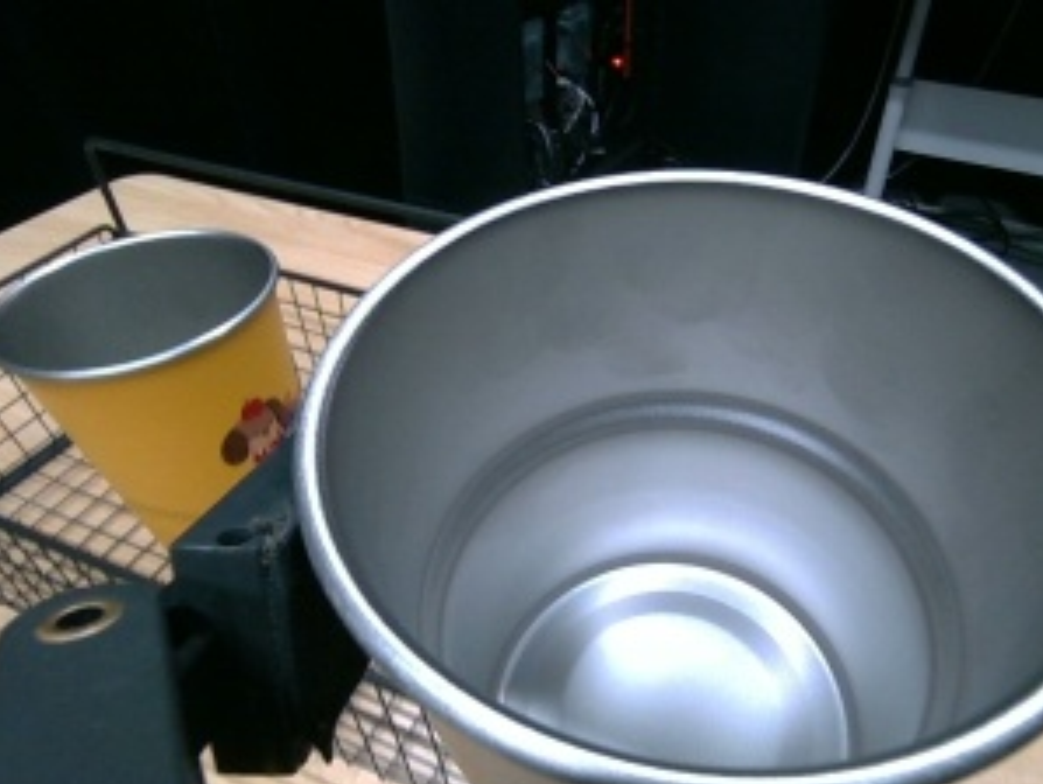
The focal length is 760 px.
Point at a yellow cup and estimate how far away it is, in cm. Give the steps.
Position in the image: (159, 376)
Edges: (71, 437), (267, 252)
Span in pixels = √((267 − 71)² + (437 − 252)²) = 270 px
Actual span ≈ 8.4 cm
Distance = focal length × actual span / span in pixels = 760 × 8.4 / 270 = 23.6 cm
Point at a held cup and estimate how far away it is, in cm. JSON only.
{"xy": [722, 526], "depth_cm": 12.4}
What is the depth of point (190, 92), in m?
1.124
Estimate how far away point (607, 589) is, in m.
0.126
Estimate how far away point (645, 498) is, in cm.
12.3
